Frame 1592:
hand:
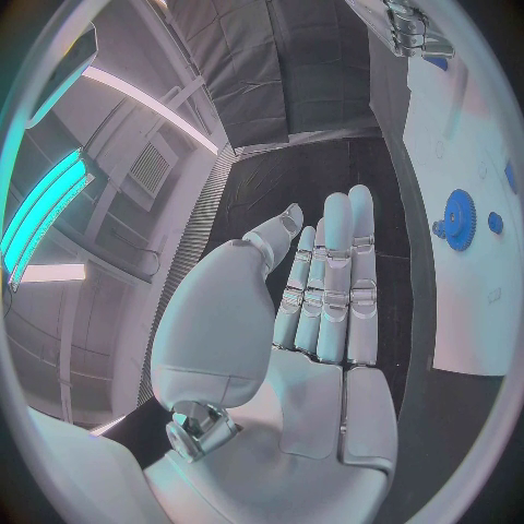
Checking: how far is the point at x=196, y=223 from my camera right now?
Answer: I'd estimate 4.4 ft.
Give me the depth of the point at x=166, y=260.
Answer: That's 4.3 ft.
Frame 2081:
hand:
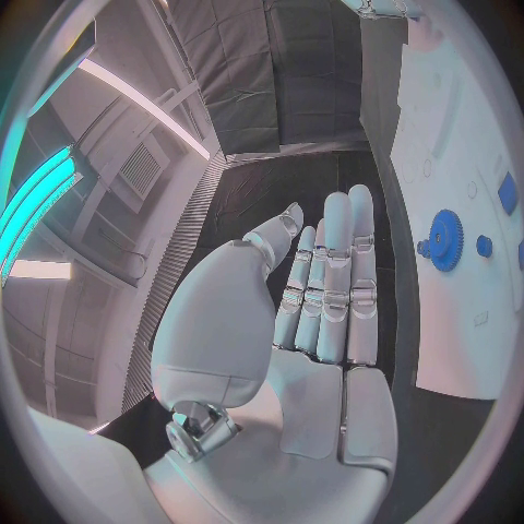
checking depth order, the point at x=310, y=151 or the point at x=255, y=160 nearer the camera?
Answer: The point at x=310, y=151 is the nearer one.
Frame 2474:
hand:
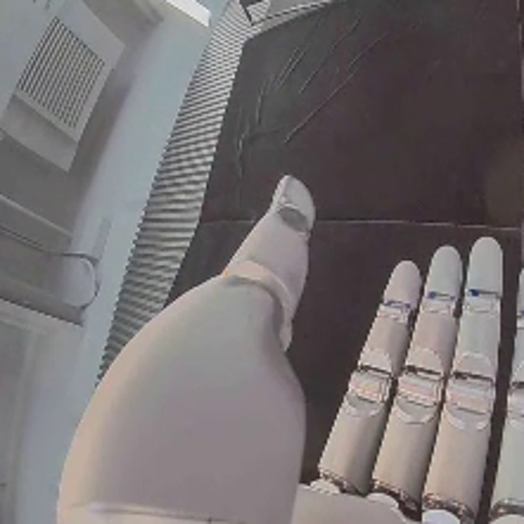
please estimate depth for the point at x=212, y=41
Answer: Maybe 5.6 ft.
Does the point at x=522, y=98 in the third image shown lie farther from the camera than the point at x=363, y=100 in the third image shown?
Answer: No
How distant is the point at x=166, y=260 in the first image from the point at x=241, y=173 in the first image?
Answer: Roughly 3.3 ft in a straight line.
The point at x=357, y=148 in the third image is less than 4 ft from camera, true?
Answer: Yes
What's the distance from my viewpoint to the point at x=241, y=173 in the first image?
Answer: Depth: 4.3 ft.
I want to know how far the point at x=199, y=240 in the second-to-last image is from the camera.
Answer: It's roughly 3.7 ft from the lens.
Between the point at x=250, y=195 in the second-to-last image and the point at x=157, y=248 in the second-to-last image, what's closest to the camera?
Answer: The point at x=250, y=195 in the second-to-last image is closest.
